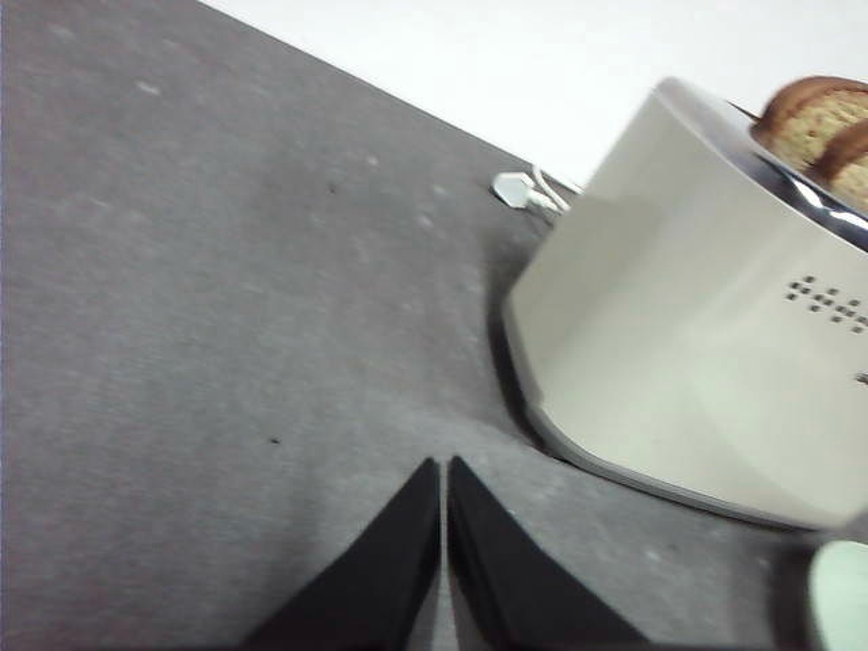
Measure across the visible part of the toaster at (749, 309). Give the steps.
Actual span ≈ 17.4 cm
Edge pixels: (629, 484), (829, 194)
Apparent span = sqrt((829 - 629)^2 + (484 - 194)^2) = 352 px
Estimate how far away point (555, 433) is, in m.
0.323
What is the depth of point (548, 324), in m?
0.337
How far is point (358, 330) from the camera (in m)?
0.346
